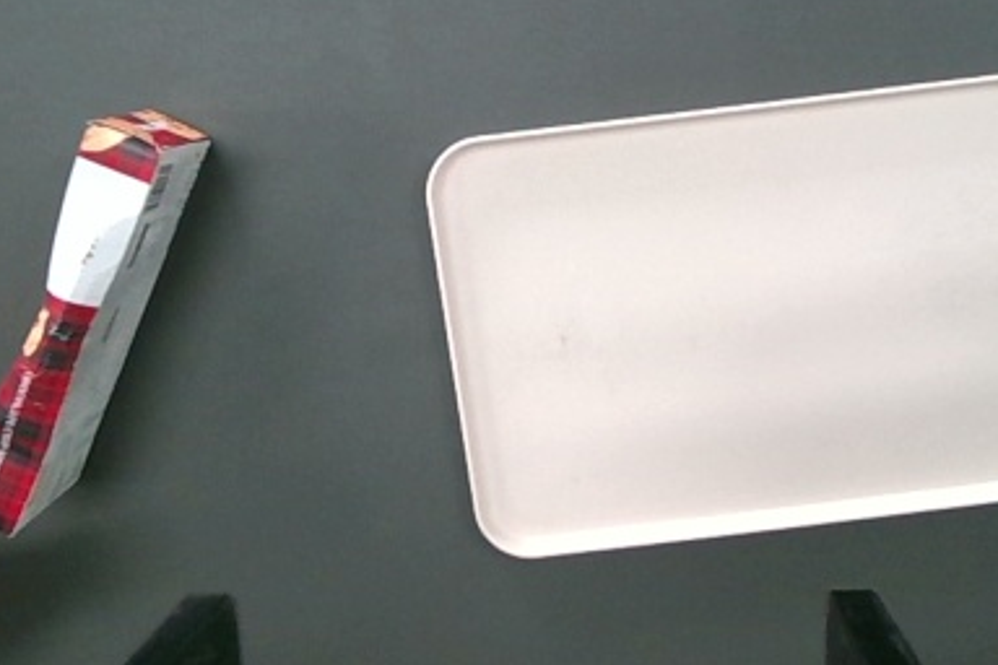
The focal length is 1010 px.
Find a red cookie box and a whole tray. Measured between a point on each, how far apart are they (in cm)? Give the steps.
Red cookie box: pixel (79, 318), depth ≈ 47.3 cm
Whole tray: pixel (747, 313), depth ≈ 55.9 cm
Difference in the image plane ≈ 32.7 cm
Depth difference = 55.9 − 47.3 = 8.6 cm
Distance = √(difference in the image plane² + depth difference²) = √(32.7² + 8.6²) = 33.8 cm
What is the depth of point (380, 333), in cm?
56.0
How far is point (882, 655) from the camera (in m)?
0.125
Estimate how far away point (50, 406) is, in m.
0.483
